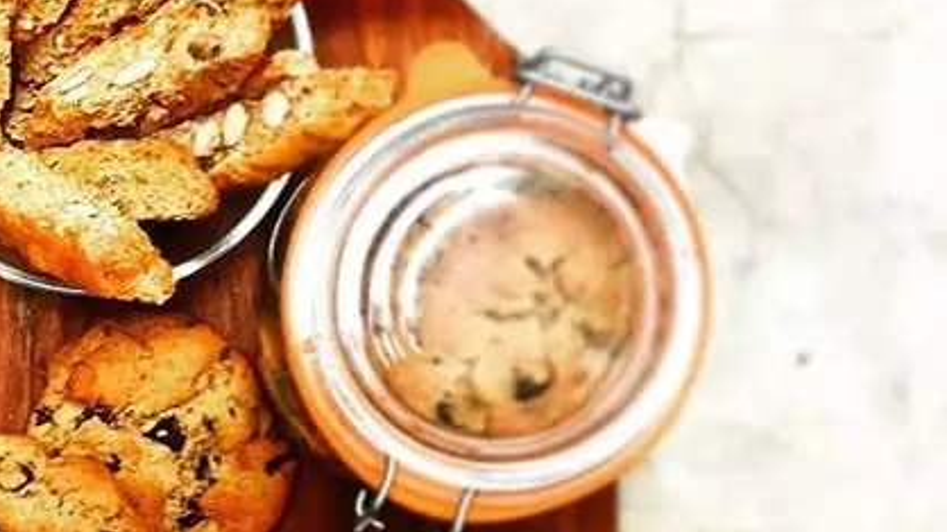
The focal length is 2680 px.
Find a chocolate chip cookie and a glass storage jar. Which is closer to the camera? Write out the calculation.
Chocolate chip cookie: pixel (173, 435), depth ≈ 71.9 cm
Glass storage jar: pixel (488, 295), depth ≈ 65.0 cm
Compare the depths: 65.0 < 71.9
Answer: glass storage jar
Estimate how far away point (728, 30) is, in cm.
77.2
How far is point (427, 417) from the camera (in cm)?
65.6
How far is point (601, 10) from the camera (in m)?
0.77
